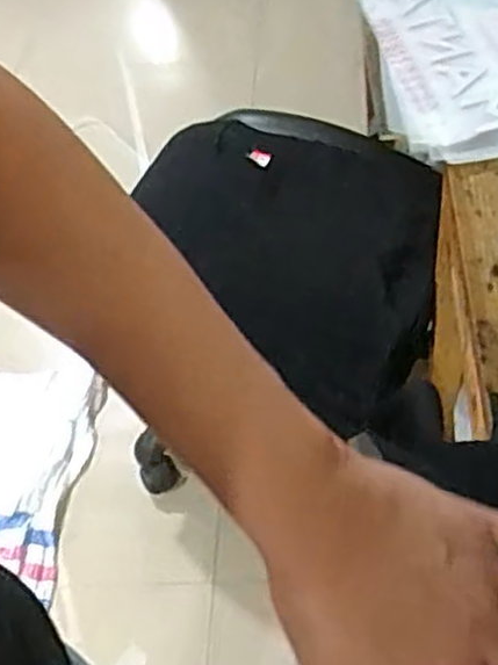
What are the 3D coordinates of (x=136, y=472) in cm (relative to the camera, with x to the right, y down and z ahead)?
(-18.3, 22.8, 140.9)

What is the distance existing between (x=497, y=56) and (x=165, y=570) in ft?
3.175

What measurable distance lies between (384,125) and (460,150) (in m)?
0.078

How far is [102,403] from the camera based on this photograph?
4.899 feet

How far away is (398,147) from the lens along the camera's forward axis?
3.665 feet

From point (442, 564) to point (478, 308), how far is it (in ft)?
1.009

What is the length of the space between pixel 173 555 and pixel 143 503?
10.0 centimetres

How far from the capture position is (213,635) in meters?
1.295

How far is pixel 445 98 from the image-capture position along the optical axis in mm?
691

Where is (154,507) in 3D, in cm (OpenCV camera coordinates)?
(-14.9, 28.1, 139.2)

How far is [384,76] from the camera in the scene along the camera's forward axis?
2.379 ft

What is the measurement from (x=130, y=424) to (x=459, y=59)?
0.943 metres

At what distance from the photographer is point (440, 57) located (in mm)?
719

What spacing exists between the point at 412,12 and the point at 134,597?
0.984 metres

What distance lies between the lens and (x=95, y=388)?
4.938 feet

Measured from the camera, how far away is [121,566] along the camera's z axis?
135.6cm

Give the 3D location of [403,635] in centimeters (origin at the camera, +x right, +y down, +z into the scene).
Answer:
(6.0, 11.4, 31.8)

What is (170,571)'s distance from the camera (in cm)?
135.0
